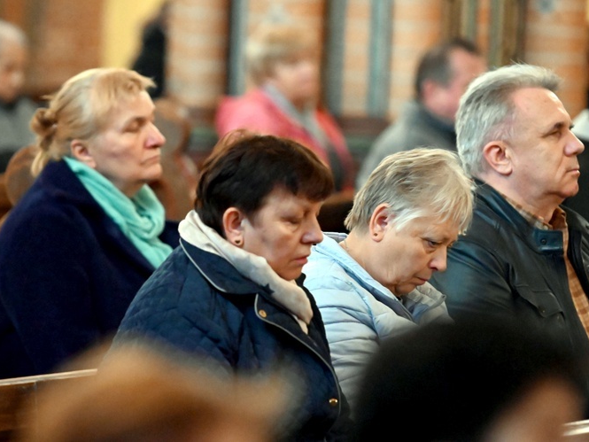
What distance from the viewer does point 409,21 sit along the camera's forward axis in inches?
485

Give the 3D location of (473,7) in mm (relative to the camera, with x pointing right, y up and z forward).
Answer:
(927, 1106, 12326)

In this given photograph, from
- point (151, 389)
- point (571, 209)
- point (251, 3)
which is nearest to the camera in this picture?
point (151, 389)

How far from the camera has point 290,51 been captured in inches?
416

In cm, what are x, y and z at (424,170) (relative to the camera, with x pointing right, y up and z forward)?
(30, 12, 543)

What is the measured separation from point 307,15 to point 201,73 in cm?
64

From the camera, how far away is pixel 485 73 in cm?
639

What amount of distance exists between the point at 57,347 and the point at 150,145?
3.37 ft

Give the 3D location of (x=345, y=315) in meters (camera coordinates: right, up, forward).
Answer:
(0.11, -0.21, 5.18)

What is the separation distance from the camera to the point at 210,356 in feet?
14.4

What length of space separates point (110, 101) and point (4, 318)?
0.85 meters

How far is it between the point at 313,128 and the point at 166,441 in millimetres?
9211

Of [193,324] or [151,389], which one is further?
[193,324]

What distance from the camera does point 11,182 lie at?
24.4 ft

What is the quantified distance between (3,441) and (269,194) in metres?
0.84

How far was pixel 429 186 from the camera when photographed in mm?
5374

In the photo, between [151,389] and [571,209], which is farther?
[571,209]

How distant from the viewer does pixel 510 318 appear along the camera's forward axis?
255 centimetres

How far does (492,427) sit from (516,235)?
12.2 ft

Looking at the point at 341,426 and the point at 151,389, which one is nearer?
the point at 151,389

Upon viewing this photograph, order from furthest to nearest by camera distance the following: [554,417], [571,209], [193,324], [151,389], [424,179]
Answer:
1. [571,209]
2. [424,179]
3. [193,324]
4. [554,417]
5. [151,389]

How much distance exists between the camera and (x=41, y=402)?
505cm

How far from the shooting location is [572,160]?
246 inches
